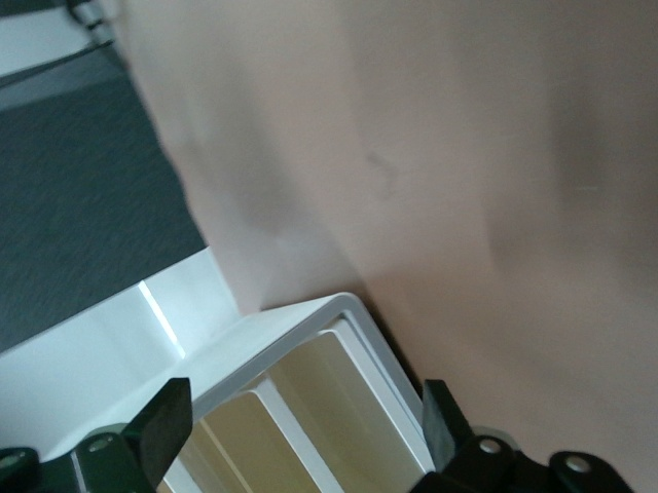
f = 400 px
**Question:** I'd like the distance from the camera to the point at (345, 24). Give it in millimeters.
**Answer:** The depth is 177 millimeters.

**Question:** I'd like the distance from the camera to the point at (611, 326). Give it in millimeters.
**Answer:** The depth is 144 millimeters.

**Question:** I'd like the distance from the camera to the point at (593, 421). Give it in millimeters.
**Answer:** The depth is 173 millimeters.

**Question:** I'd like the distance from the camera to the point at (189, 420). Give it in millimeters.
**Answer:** The depth is 149 millimeters.

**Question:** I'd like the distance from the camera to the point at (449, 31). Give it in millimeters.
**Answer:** The depth is 139 millimeters.

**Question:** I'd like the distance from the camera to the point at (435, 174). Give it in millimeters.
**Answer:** The depth is 178 millimeters.

